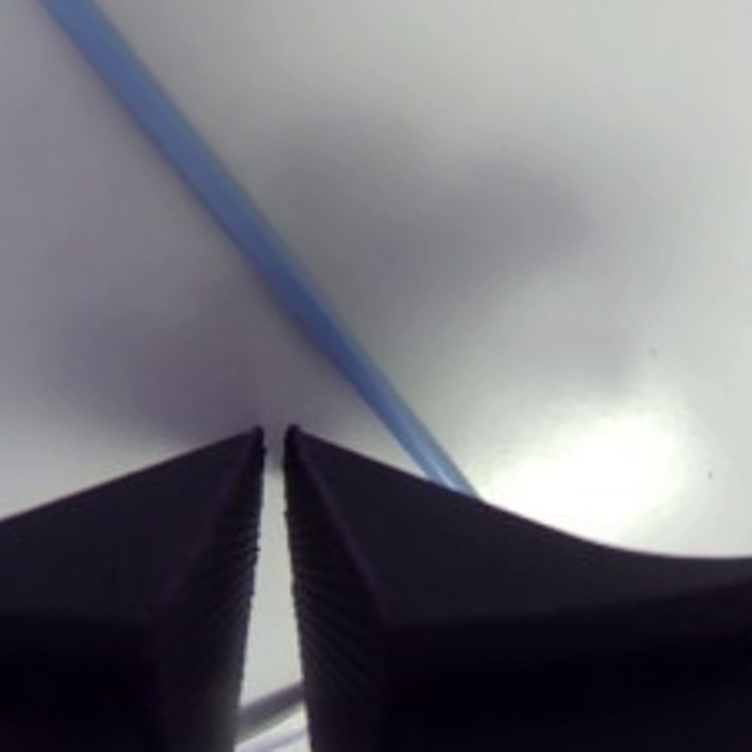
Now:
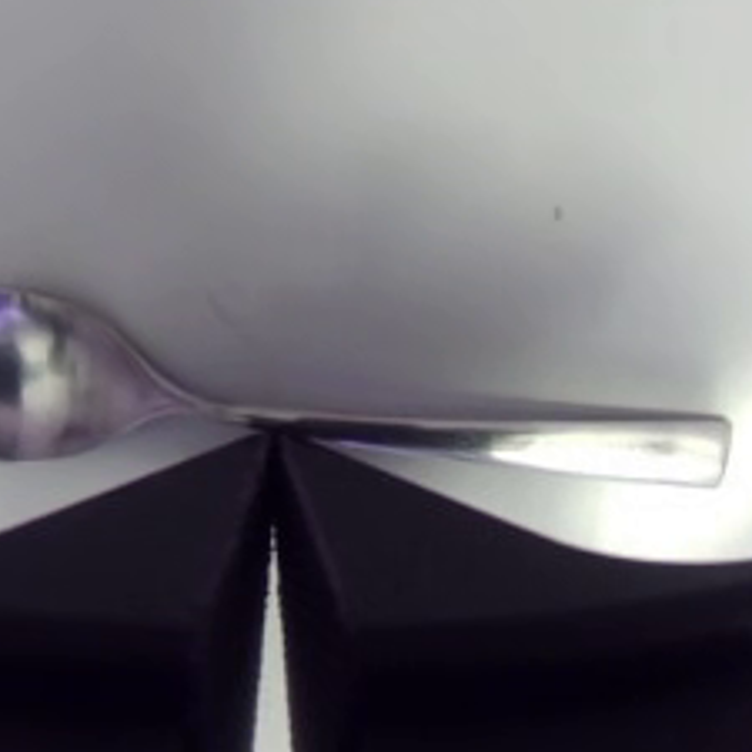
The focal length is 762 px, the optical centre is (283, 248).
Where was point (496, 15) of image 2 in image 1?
[207, 20]
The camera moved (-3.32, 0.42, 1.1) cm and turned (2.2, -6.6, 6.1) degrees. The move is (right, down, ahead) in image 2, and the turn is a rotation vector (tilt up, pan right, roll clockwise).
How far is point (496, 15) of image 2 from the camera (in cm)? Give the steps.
Same point in image 1: (207, 20)
Lens distortion: too large to triangulate
Estimated depth ≈ 10.5 cm
